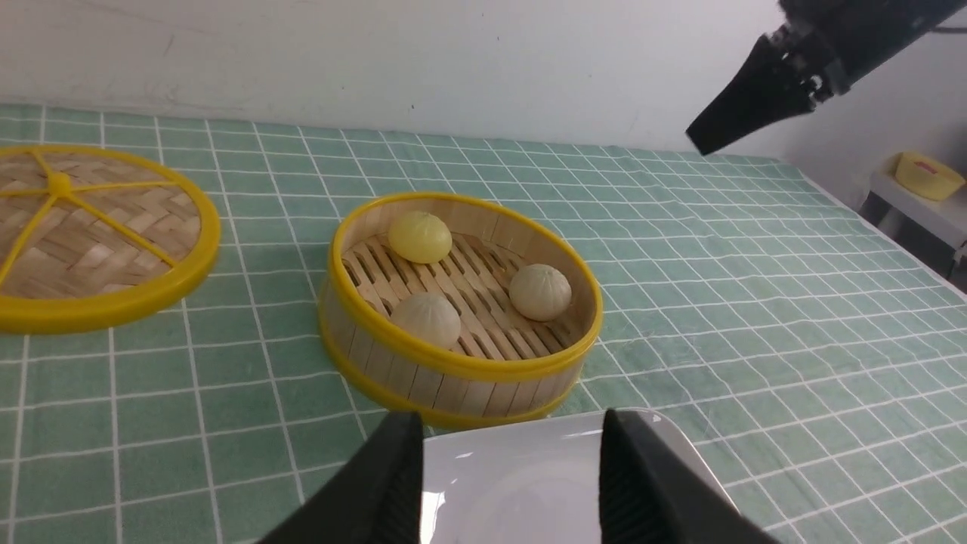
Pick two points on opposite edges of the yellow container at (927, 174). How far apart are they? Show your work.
Physical size: about 7.3 cm
Edge pixels: (918, 195), (935, 161)
Size in the image = sqrt((935 - 918)^2 + (195 - 161)^2) = 38 px
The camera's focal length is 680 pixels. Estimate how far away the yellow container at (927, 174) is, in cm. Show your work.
Depth = focal length * physical size / size in the image = 680 * 7.3 / 38 = 130.6 cm
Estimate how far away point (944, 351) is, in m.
0.789
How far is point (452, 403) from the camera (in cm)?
46.4
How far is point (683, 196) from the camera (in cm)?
94.1
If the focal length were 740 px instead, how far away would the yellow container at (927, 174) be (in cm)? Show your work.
Depth = focal length * physical size / size in the image = 740 * 7.3 / 38 = 142.2 cm
